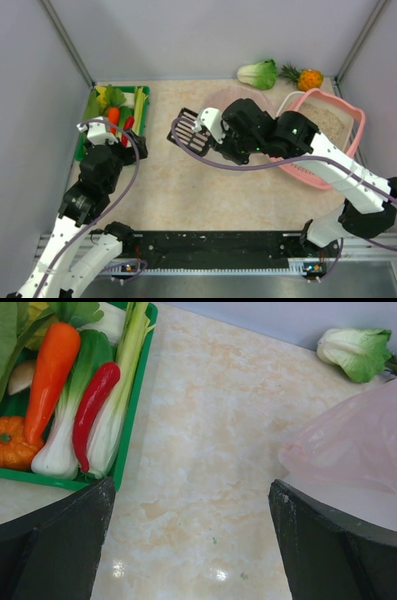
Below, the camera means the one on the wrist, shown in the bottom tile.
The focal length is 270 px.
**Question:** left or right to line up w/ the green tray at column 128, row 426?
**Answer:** Left.

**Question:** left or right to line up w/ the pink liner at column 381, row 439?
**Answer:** Right.

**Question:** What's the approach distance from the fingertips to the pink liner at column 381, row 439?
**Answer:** 9.6 cm.

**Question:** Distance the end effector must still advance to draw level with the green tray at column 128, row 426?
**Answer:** 19.7 cm.

